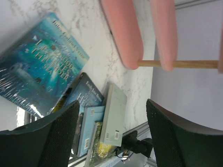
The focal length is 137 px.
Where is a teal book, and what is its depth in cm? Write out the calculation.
Pixel: (38, 62)
Endpoints: (7, 99), (75, 39)
Size in pixels = sqrt((75 - 7)^2 + (99 - 39)^2) = 91 px
Actual size ≈ 21.4 cm
Distance from the camera = focal length * actual size / size in pixels = 137 * 21.4 / 91 = 32.2 cm
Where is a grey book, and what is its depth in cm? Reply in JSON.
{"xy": [114, 118], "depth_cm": 50.5}
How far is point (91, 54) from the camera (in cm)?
46.6
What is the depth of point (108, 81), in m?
0.551
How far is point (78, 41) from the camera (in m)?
0.421
